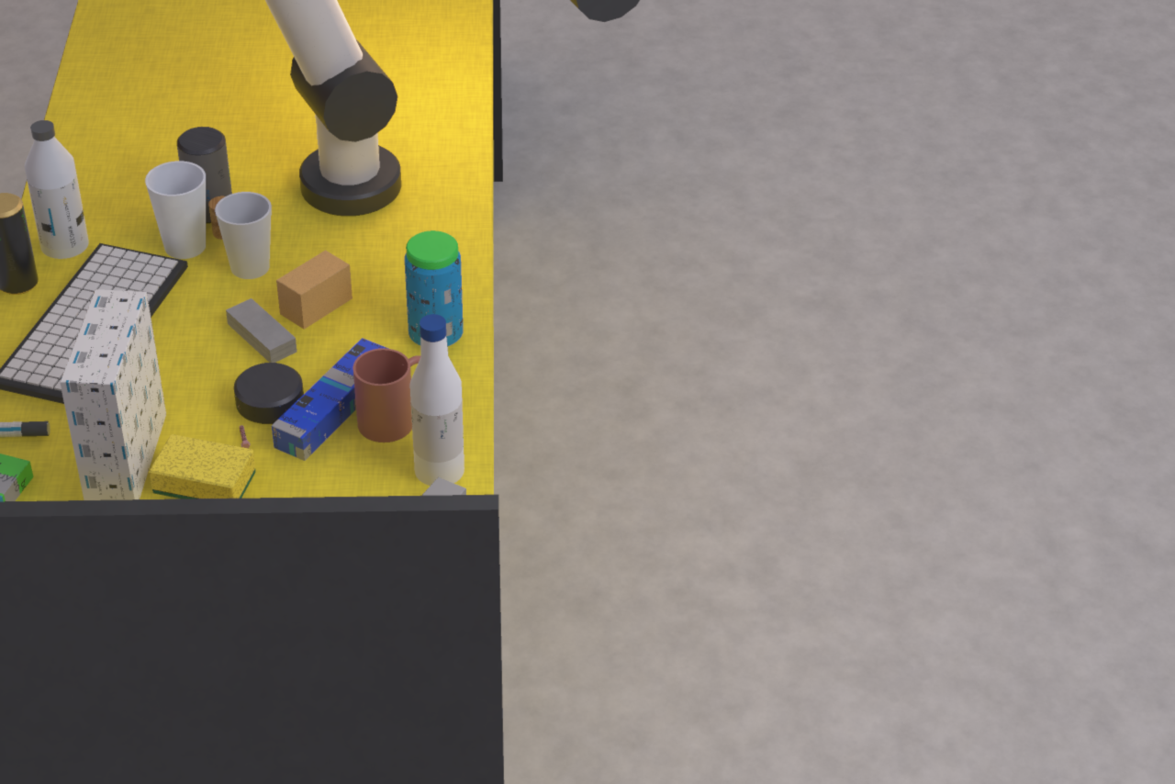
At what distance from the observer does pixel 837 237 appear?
423.0cm

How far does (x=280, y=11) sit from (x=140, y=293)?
46.2 cm

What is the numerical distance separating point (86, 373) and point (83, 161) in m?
0.734

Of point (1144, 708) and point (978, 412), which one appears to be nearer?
point (1144, 708)

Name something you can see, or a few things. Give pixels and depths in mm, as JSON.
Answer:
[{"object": "box", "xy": [114, 396], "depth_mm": 2333}, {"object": "sponge", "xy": [201, 469], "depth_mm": 2449}]

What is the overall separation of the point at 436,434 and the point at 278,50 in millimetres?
1015

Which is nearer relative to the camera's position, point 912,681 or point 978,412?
point 912,681

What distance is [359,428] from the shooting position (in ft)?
8.379

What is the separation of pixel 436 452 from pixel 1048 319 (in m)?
1.933

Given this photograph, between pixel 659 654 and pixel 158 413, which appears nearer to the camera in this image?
pixel 158 413

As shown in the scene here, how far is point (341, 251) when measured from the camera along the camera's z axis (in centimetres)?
283.1

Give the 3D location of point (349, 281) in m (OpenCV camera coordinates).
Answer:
(-0.314, -0.146, 2.730)

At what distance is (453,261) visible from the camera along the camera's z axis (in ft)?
8.524

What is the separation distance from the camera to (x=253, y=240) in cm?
273.3

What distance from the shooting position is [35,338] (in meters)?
2.657

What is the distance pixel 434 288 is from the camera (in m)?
2.606

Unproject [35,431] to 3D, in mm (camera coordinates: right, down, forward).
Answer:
(-675, 49, 2532)

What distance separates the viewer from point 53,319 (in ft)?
8.809
